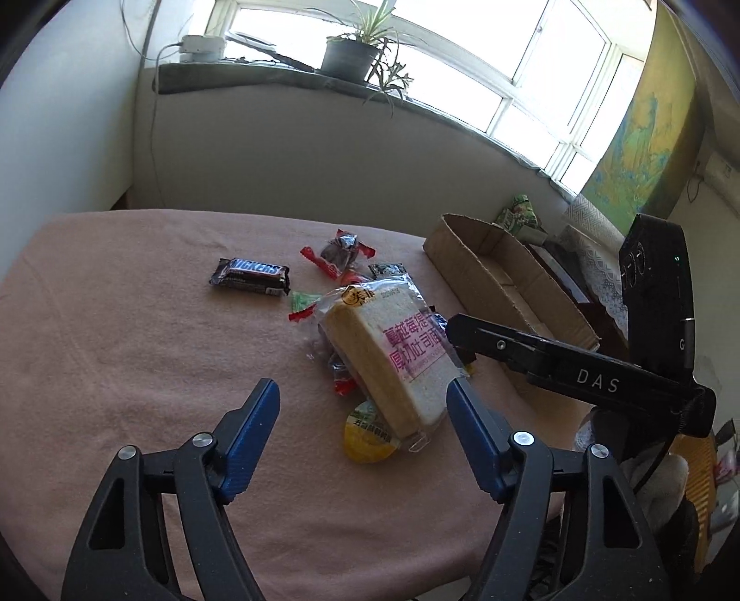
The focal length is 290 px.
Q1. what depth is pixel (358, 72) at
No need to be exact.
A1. 515 millimetres.

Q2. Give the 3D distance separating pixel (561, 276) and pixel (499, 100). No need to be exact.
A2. 1188 millimetres.

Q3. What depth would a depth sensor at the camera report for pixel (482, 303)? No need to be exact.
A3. 309 millimetres.

